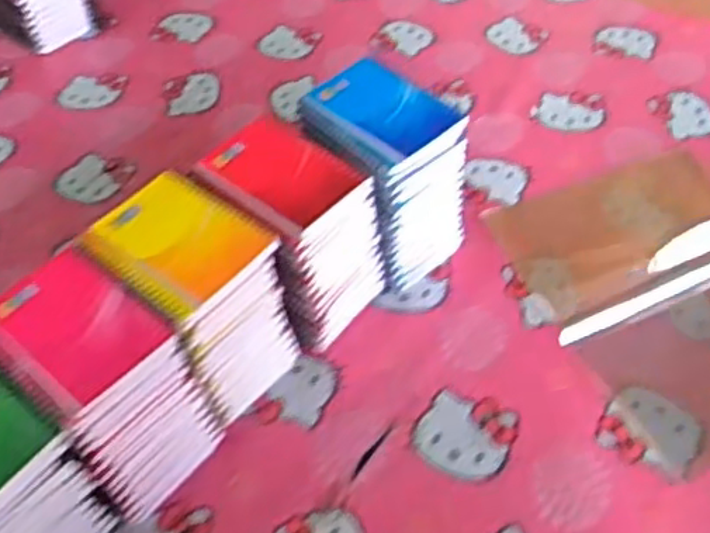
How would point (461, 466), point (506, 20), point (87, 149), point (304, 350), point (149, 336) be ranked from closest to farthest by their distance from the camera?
point (149, 336)
point (461, 466)
point (304, 350)
point (87, 149)
point (506, 20)

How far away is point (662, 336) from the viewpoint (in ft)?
2.50

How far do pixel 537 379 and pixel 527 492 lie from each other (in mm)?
102

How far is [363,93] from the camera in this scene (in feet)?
2.38

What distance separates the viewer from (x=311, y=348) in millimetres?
755

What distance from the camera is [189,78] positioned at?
105.5 cm

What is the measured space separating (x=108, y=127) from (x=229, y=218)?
421 millimetres

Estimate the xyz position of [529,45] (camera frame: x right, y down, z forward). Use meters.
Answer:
(0.234, -0.297, 1.051)

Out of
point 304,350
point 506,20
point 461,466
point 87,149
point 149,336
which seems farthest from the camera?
point 506,20

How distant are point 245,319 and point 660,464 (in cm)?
35.8

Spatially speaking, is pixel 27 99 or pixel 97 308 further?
pixel 27 99

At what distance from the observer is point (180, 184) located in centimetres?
69.1

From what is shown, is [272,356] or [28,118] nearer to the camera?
[272,356]

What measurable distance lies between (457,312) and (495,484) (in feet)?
0.56

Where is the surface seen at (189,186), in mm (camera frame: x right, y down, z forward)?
(-139, -70, 687)

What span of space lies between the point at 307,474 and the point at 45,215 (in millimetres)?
435

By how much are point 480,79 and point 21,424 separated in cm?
68.2

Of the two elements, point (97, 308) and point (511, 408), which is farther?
point (511, 408)

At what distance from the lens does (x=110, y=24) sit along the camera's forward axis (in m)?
1.15

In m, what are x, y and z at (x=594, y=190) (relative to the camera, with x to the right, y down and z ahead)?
(0.259, -0.083, 0.861)

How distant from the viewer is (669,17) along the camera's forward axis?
1.01 m

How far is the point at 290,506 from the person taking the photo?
675 millimetres

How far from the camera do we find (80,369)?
1.900 feet
